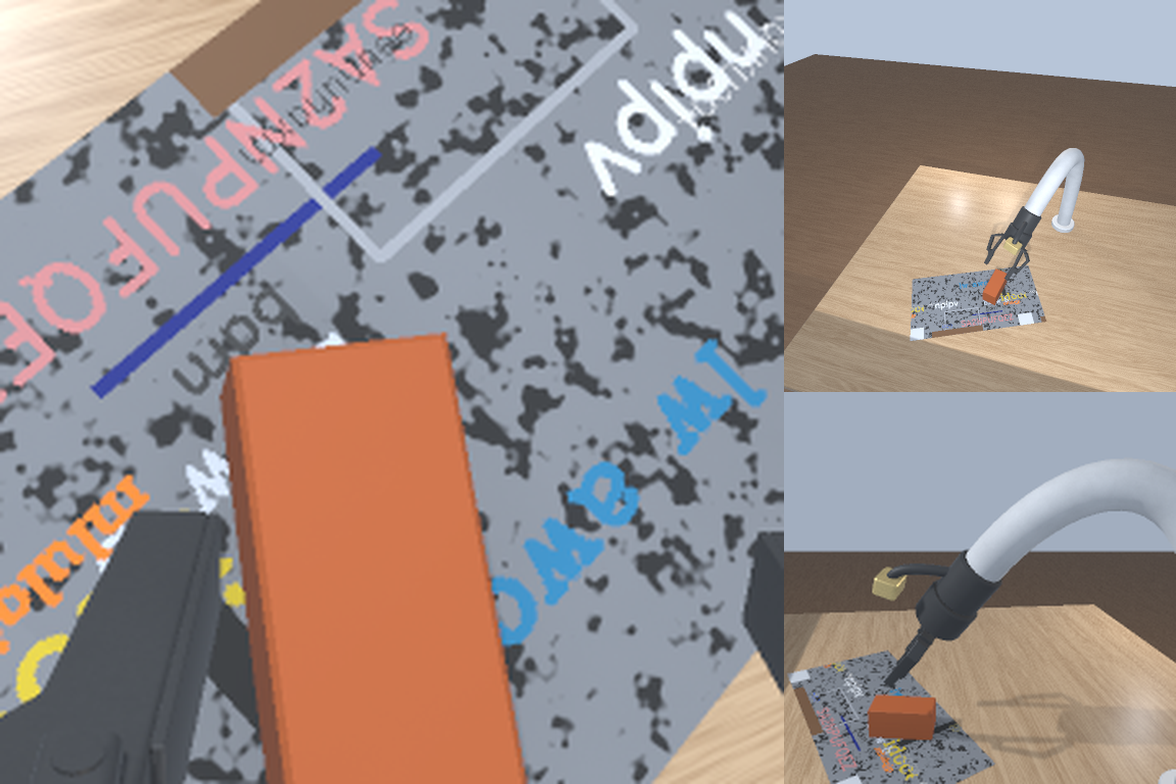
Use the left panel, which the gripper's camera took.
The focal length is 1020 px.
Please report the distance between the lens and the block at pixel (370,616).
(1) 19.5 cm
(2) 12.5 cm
1
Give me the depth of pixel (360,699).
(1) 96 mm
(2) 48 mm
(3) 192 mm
3
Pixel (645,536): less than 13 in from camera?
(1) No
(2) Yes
2
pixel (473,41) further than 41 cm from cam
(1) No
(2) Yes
1
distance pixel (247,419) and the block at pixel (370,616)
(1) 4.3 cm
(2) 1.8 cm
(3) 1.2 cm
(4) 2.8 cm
1
